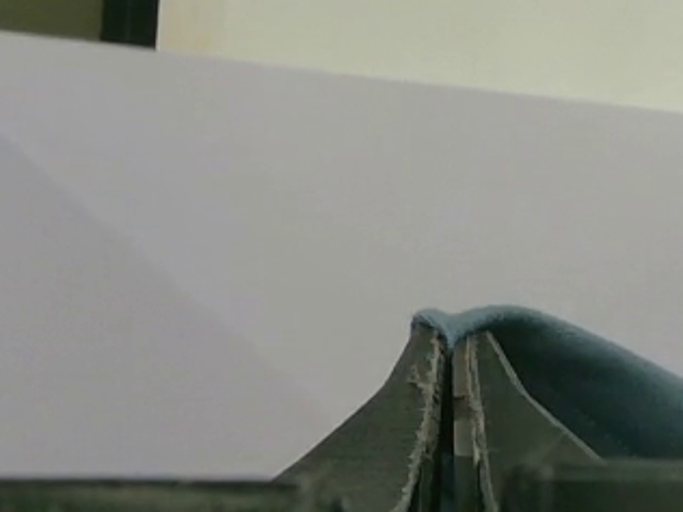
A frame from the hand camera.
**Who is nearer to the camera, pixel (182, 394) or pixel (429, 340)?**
pixel (429, 340)

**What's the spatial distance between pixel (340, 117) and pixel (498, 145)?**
175 millimetres

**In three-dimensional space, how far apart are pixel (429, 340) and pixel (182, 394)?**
781 millimetres

